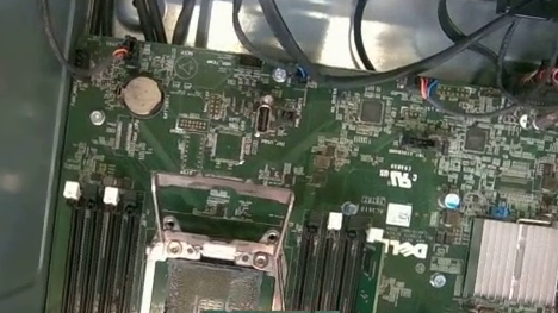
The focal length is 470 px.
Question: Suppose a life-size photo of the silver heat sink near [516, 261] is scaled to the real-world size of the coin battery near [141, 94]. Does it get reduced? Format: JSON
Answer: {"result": "yes"}

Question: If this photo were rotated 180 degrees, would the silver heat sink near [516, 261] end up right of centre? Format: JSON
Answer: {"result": "no"}

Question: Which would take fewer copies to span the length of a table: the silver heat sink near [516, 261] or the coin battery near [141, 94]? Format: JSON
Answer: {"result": "the silver heat sink"}

